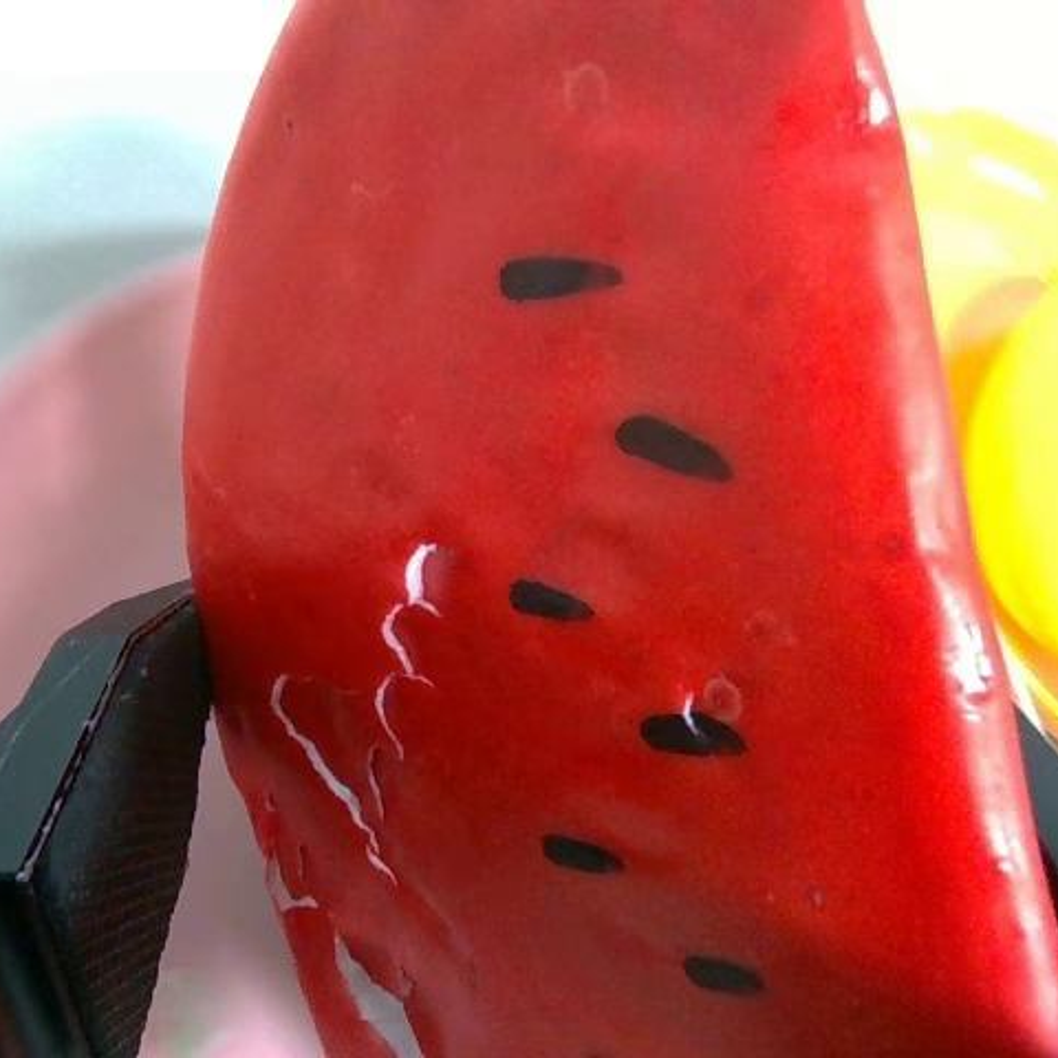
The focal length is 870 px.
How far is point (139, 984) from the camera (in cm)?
7.4
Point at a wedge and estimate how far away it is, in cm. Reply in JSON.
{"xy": [600, 554], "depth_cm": 6.1}
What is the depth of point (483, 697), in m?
0.068
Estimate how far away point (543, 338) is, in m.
0.062
